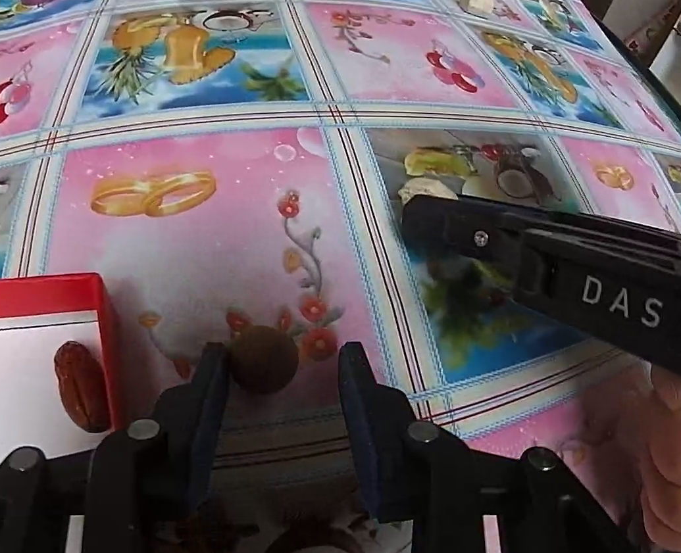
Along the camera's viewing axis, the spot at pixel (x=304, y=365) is 13.5 cm out.
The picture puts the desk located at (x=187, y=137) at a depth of 17.0 cm.
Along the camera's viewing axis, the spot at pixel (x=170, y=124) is 17.2 cm out.
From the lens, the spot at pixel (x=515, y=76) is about 26.5 cm away.
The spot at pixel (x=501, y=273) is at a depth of 17.3 cm.
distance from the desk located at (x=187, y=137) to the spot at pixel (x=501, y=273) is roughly 15.7 cm
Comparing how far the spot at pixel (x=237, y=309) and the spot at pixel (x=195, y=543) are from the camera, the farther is the spot at pixel (x=237, y=309).
